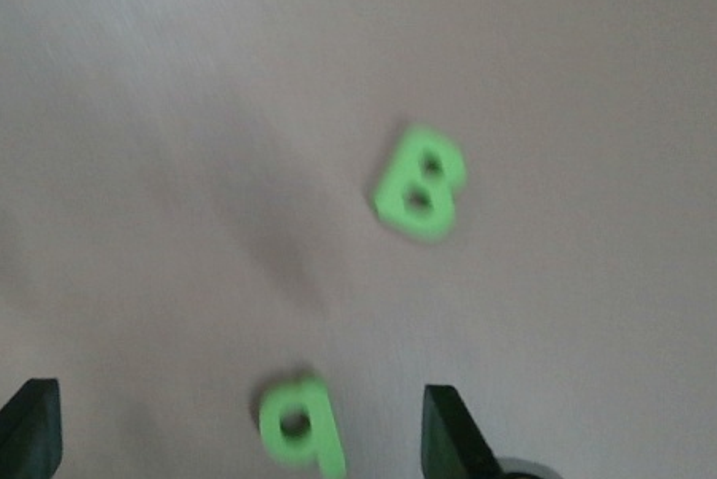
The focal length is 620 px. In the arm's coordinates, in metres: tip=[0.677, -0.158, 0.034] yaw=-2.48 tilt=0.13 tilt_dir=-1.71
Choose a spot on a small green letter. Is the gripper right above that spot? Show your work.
Small green letter: pixel (296, 411)
Where the gripper would land: (239, 370)
Offset right in the image ≈ 0.017 m
Offset up in the image ≈ -0.014 m
Image right, in the arm's axes = (cos(yaw), sin(yaw)) = (cos(-2.48), sin(-2.48)) = (-0.789, -0.614)
Image up, in the arm's axes = (-sin(yaw), cos(yaw)) = (0.614, -0.789)
Move = offset right · image right + offset up · image up = 0.017 · (-0.789, -0.614) + (-0.014) · (0.614, -0.789) = (-0.022, 0.001) m
Target = tip + move = (0.677, -0.158) + (-0.022, 0.001) = (0.655, -0.157) m
Length of the move = √((-0.022)² + 0.001²) = 0.022 m
Lined up (within 0.02 m)? 0.022 ≥ 0.02, so no
